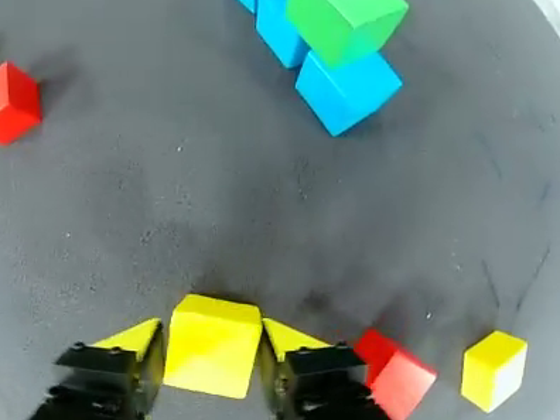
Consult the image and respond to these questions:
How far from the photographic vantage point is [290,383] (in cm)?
6.9

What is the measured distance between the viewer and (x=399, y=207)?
0.131 metres

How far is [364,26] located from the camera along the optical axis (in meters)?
0.076

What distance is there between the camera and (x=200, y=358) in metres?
0.088

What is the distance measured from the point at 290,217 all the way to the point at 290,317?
0.139 ft

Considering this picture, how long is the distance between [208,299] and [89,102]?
4.33 inches

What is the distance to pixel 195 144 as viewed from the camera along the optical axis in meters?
0.123

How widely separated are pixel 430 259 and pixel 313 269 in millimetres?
60

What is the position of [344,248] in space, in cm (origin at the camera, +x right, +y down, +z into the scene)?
(2.8, 1.6, 12.6)

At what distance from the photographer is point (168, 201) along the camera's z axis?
119mm

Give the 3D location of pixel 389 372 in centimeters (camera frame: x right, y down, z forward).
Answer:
(4.3, 5.8, 9.4)

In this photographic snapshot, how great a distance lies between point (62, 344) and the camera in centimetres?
10.7

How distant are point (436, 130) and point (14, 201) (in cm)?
22.2

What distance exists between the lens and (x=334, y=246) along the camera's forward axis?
12.6 centimetres

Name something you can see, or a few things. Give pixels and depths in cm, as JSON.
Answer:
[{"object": "small plain yellow cube", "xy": [214, 357], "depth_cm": 8.9}, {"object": "red cube", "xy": [396, 375], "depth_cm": 9.4}]
